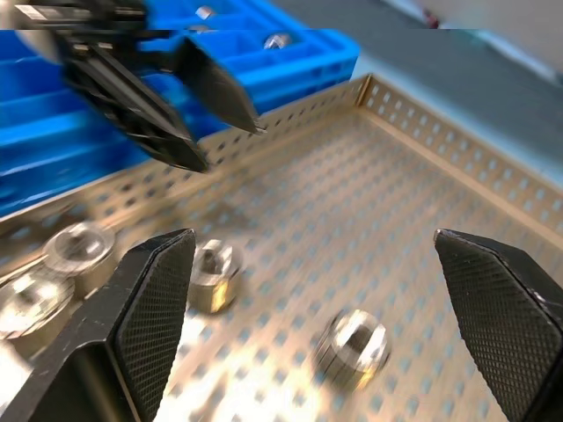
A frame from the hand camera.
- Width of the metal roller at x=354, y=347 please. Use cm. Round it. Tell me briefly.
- Edge to edge, the metal roller at x=354, y=347 spans 4 cm.
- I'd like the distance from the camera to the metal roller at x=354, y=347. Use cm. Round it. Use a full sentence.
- The metal roller at x=354, y=347 appears at a camera distance of 19 cm.
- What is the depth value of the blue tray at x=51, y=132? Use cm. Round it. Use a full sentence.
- From where the picture was taken, the blue tray at x=51, y=132 is about 18 cm away.
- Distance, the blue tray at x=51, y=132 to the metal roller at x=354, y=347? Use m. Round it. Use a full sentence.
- The straight-line distance between the blue tray at x=51, y=132 and the metal roller at x=354, y=347 is 0.20 m.
